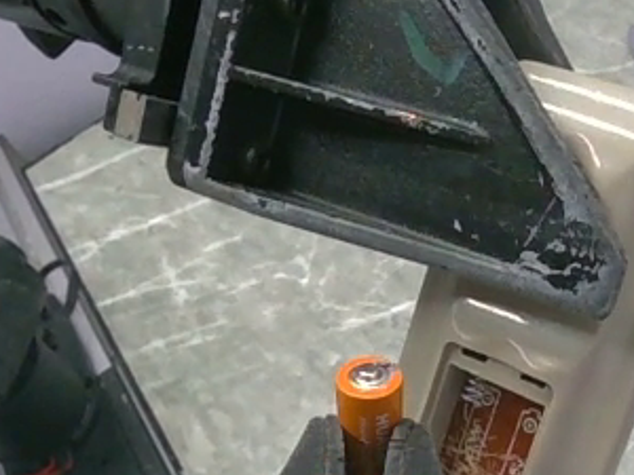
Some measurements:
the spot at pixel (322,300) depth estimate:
550 millimeters
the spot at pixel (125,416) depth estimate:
542 millimeters
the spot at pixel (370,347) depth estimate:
517 millimeters
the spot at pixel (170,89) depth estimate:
185 millimeters
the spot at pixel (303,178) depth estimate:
181 millimeters
